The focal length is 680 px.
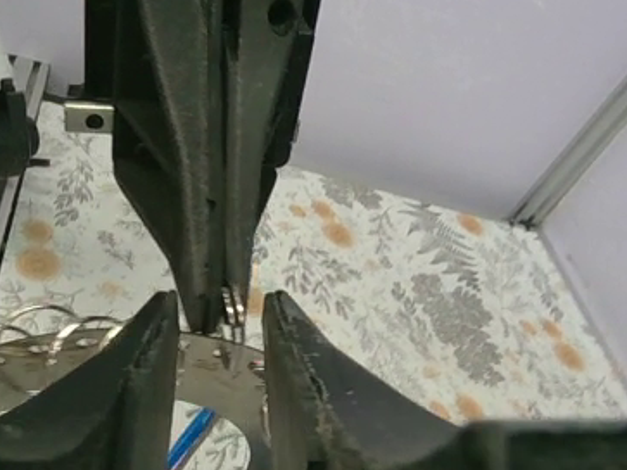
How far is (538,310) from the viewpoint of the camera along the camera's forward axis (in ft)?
2.87

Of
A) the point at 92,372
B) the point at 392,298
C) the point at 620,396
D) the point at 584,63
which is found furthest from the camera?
the point at 584,63

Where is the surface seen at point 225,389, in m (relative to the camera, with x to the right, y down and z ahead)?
(-0.023, 0.040, 0.174)

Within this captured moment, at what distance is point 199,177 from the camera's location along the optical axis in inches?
6.56

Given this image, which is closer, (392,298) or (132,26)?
(132,26)

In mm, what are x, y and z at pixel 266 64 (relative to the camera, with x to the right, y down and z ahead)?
(-12, -44, 176)

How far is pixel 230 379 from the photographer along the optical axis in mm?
172

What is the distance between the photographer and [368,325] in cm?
71.1

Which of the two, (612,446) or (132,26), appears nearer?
(612,446)

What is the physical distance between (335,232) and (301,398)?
71.6 cm

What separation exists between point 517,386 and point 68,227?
0.49m

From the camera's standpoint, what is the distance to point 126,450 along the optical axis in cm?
7.6

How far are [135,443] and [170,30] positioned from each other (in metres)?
0.12

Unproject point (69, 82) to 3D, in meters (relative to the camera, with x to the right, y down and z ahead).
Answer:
(-0.305, -0.192, 0.812)

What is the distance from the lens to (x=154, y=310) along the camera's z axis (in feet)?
0.42

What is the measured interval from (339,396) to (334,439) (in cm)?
1.6

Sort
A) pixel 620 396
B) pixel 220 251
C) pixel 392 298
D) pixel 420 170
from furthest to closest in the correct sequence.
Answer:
pixel 420 170
pixel 620 396
pixel 392 298
pixel 220 251

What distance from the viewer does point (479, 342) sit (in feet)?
2.55

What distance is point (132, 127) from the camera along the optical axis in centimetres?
20.6

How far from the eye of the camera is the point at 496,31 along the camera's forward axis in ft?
2.82

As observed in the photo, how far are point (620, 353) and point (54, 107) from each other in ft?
2.44

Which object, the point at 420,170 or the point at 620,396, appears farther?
the point at 420,170
